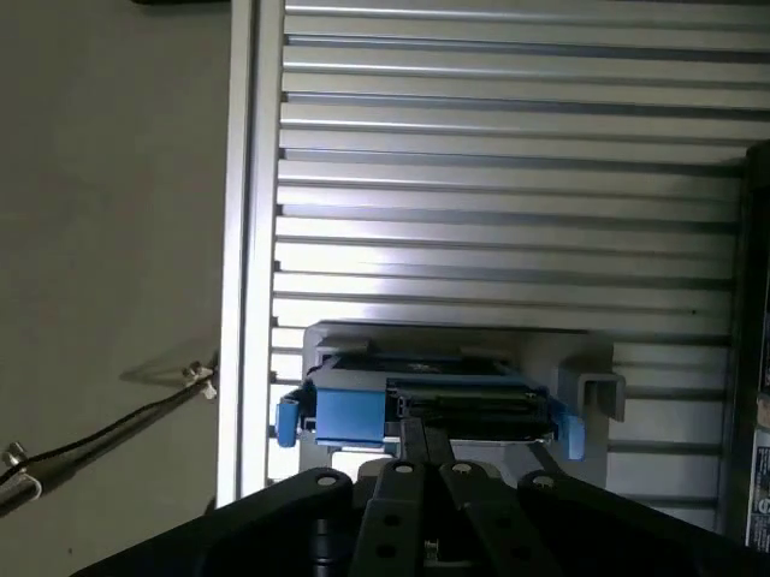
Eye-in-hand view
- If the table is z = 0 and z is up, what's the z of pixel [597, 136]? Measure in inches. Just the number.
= 0.0
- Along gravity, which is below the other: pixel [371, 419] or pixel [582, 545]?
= pixel [371, 419]
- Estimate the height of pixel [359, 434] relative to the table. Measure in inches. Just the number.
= 6.4
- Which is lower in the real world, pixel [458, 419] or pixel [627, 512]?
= pixel [458, 419]
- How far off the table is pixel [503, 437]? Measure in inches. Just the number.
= 6.2
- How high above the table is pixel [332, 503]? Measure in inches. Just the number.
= 9.5
